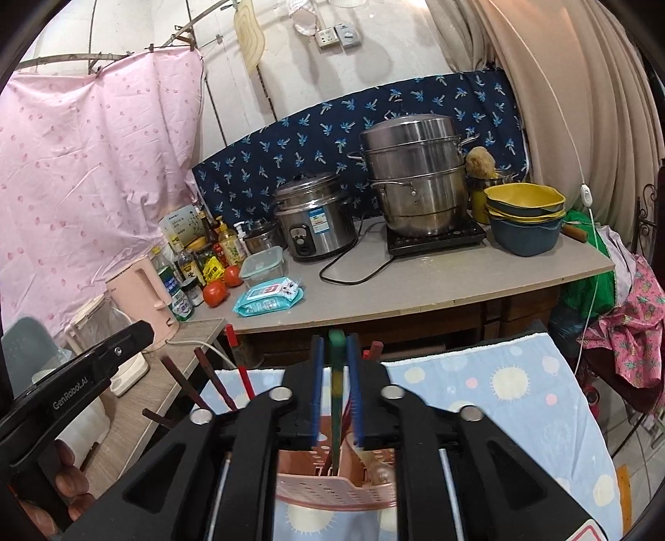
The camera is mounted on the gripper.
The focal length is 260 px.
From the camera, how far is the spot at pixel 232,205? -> Around 1.129 metres.
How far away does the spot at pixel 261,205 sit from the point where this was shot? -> Around 1.113 metres.
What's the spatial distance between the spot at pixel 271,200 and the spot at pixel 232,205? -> Around 0.209 metres.
